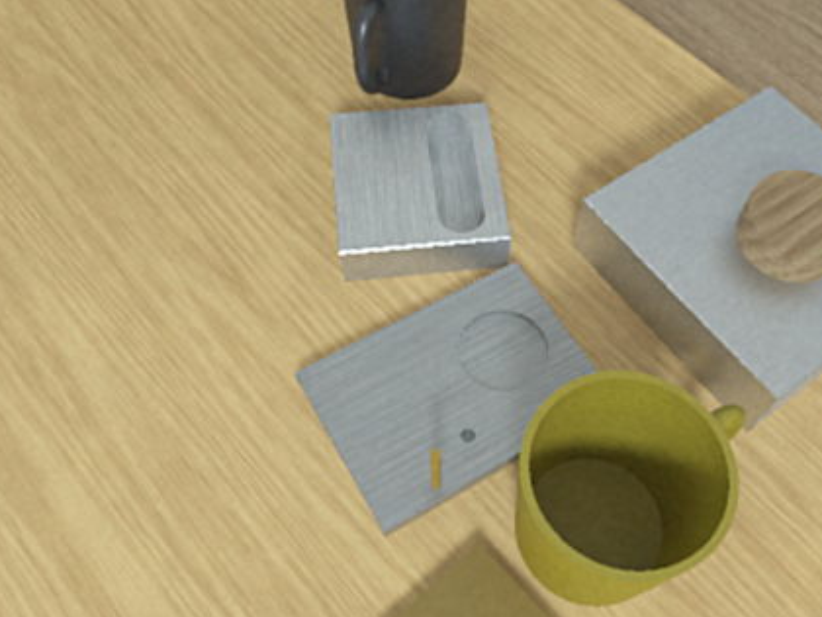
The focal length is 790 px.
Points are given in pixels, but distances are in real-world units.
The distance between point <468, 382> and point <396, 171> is 12.5 cm.
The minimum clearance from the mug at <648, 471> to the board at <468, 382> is 0.9 cm.
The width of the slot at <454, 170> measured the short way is 2.5 cm.
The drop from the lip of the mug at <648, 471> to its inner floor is 8.2 cm.
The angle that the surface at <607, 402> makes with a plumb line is 3 degrees.
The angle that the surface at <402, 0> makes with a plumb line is 0 degrees.
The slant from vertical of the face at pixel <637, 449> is 4 degrees.
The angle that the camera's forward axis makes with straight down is 30 degrees.
